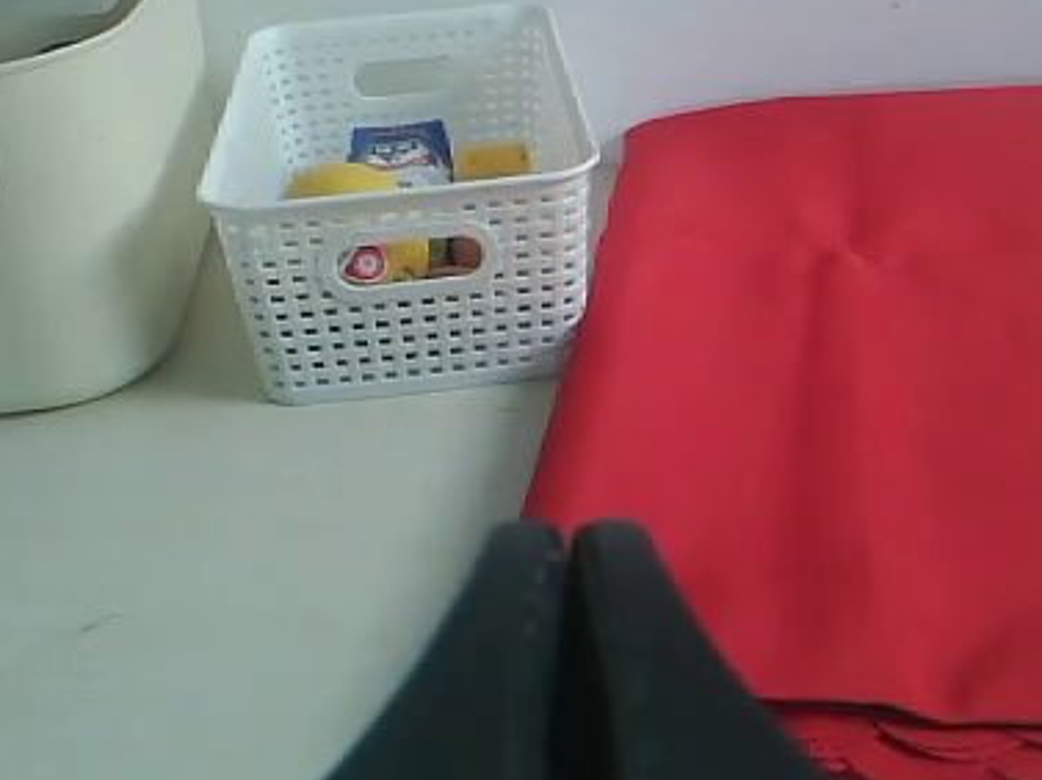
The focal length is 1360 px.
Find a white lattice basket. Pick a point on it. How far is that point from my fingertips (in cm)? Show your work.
Where the fingertips would meet: pixel (576, 625), depth ≈ 12.0 cm
White lattice basket: pixel (482, 73), depth ≈ 67.1 cm
Ahead = object depth − fingertip depth = 67.1 − 12.0 = 55.1 cm
Right of the fingertips ≈ -3.9 cm
Down from the fingertips ≈ -11.7 cm
Straight-line distance = √(ahead² + right² + down²) = √(55.1² + (-3.9)² + (-11.7)²) = 56.5 cm
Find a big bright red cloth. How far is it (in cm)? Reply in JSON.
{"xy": [1015, 413], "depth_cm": 47.7}
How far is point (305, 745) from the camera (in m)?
0.365
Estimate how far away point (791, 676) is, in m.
0.372
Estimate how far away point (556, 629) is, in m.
0.097
